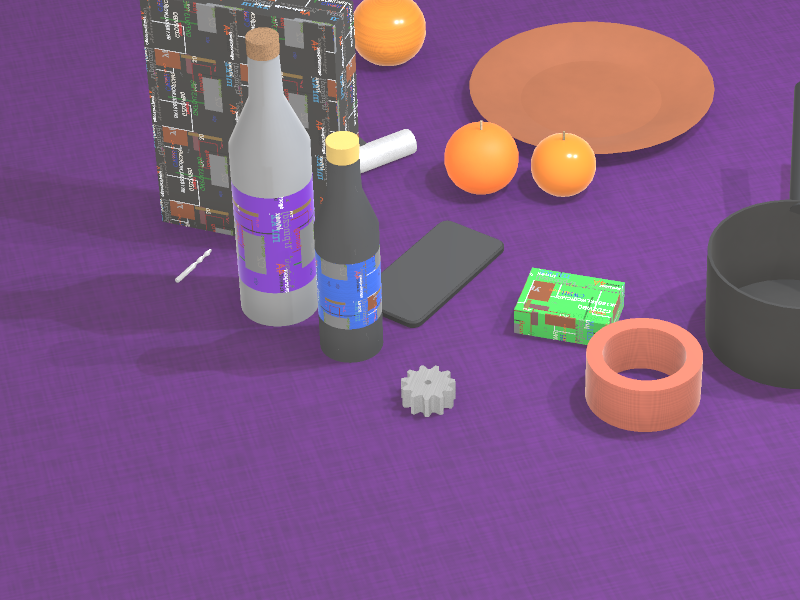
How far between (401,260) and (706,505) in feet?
1.45

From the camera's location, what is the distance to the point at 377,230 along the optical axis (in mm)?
2230

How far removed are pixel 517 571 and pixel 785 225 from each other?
485mm

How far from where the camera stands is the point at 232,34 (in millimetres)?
2311

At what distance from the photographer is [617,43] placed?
2710 millimetres

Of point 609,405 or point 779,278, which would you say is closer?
point 609,405

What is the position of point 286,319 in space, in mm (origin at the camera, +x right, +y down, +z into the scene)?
(-108, 19, 2340)

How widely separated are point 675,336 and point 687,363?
0.04m

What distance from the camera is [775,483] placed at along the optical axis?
215.0 cm

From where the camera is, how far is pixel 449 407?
2241 mm

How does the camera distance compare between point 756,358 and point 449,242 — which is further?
point 449,242

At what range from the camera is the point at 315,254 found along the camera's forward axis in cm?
224.9

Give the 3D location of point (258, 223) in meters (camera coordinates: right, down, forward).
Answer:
(-0.131, -0.071, 2.272)

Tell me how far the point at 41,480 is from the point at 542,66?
0.81 meters

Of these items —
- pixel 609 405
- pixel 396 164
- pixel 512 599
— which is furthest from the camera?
pixel 396 164

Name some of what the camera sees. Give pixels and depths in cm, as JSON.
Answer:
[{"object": "phone", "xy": [435, 272], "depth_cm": 239.2}]

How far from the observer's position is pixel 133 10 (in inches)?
110.87

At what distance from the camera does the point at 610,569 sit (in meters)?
2.07
